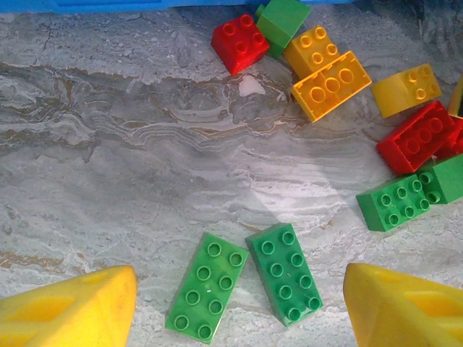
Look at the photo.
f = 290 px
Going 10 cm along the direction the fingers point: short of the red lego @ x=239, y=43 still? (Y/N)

Y.

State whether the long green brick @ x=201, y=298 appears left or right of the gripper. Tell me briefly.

left

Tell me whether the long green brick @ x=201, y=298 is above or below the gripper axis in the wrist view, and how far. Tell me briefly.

7.8 cm down in the tool frame.

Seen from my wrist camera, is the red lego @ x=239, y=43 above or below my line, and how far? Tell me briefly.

Move 6.9 cm up.

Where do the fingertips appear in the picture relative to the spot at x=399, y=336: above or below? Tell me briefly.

In the picture, the fingertips are above the spot at x=399, y=336.

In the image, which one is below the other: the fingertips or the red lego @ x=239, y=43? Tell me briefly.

In the image, the fingertips are below the red lego @ x=239, y=43.

